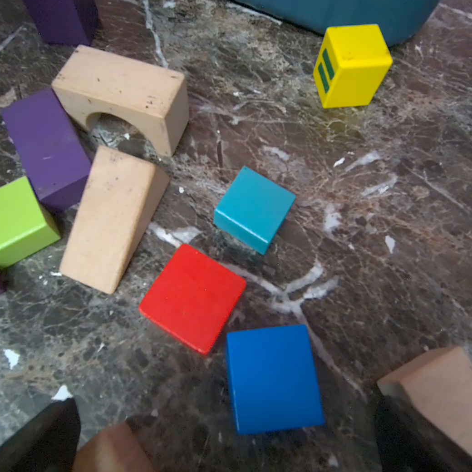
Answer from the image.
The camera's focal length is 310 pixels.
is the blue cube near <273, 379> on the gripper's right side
Yes

